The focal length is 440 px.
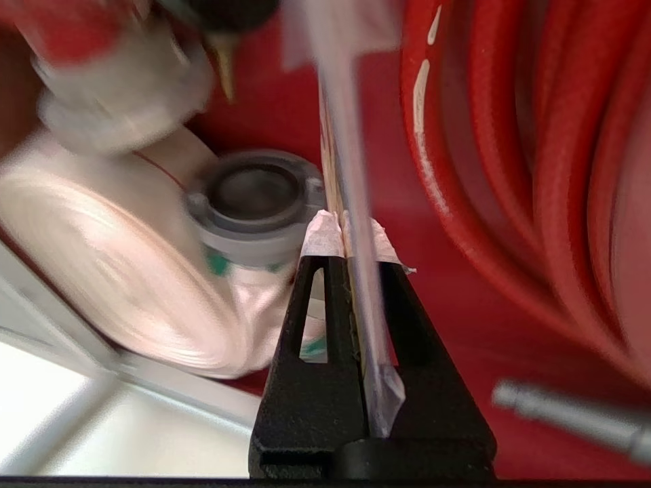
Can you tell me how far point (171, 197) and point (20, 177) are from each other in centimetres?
10.4

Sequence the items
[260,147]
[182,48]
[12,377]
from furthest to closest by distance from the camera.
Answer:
1. [12,377]
2. [260,147]
3. [182,48]

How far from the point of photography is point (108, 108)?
236 millimetres

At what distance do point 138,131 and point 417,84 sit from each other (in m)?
0.15

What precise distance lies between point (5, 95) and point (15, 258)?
0.14 meters

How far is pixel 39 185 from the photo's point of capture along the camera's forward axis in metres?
0.30

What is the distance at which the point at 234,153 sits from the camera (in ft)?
1.28

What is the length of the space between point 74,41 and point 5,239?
243 millimetres

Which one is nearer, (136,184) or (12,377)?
(136,184)

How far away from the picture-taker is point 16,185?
300mm

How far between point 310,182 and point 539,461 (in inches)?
12.92

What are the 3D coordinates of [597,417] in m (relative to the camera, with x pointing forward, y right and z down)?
(0.372, 0.226, 0.144)

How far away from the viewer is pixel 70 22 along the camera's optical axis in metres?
0.20

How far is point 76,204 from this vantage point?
302mm

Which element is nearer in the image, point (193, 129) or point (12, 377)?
point (193, 129)

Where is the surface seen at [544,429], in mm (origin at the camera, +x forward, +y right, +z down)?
(417, 204, 174)

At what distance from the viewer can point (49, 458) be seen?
43.7 cm

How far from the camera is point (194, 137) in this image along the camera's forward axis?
377mm

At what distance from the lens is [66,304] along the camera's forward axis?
42.3 cm

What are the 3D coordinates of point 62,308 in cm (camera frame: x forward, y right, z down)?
(42.2, -26.0, 6.4)

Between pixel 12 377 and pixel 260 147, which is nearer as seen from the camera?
pixel 260 147

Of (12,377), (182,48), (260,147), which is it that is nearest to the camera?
(182,48)

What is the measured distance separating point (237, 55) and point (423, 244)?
0.21 meters
